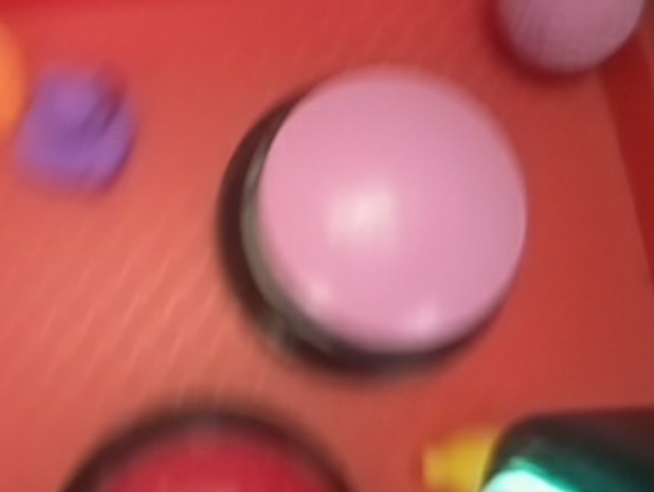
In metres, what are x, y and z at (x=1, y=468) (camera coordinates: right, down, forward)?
(-0.088, 0.061, 0.190)

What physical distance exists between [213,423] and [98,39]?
0.402 ft

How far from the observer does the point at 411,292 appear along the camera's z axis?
0.191 metres

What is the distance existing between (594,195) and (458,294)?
0.081m

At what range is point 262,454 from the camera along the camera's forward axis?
0.588 feet

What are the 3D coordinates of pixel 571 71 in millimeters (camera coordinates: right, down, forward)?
(76, -54, 242)

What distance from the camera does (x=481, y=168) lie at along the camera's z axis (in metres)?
0.203

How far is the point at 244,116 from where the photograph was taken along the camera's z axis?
0.230m

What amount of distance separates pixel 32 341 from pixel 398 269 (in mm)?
102

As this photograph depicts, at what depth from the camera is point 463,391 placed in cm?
22.5

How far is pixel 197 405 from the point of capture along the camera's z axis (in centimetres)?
20.5

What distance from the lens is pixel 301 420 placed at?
21.2cm

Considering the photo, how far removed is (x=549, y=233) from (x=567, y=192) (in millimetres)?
15

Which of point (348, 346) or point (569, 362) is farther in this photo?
point (569, 362)

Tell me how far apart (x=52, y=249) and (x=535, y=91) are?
0.530ft

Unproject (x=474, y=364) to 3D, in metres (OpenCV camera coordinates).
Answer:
(0.044, 0.035, 0.228)

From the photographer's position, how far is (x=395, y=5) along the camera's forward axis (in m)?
0.250

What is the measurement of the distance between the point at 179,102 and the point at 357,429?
0.111m

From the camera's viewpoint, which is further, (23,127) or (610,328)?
(610,328)

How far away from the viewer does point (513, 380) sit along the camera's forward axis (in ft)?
0.754

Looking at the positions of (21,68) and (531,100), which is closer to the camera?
(21,68)
